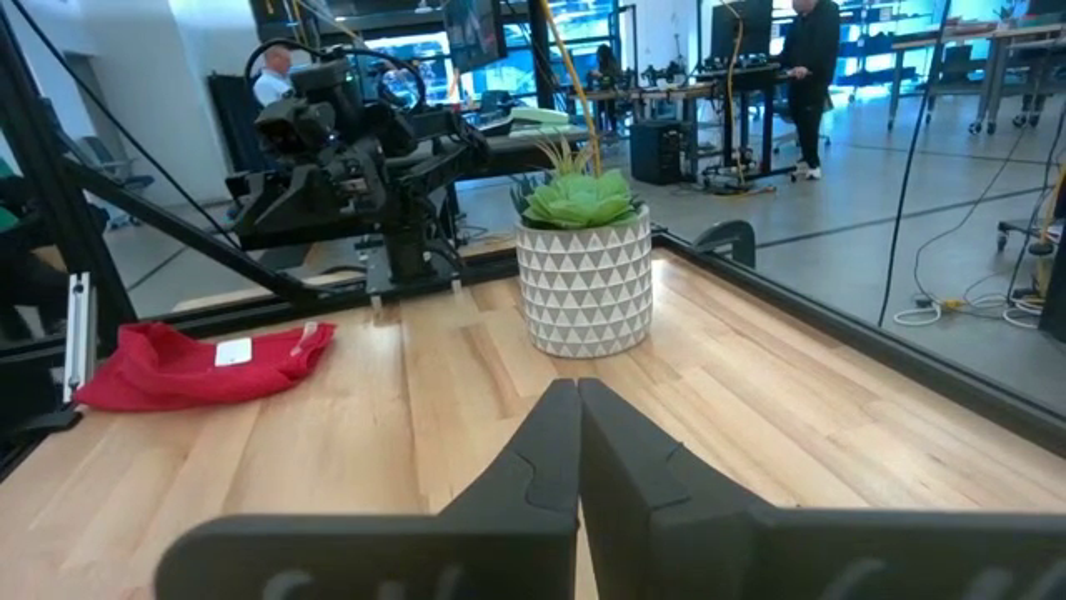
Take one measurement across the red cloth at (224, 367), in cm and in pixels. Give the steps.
Real span ≈ 22.6 cm
Opposite edges: (100, 367), (313, 367)
Span in pixels = 313 - 100 = 213 px
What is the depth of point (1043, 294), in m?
2.148
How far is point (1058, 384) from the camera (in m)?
1.696
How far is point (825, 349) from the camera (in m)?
0.484
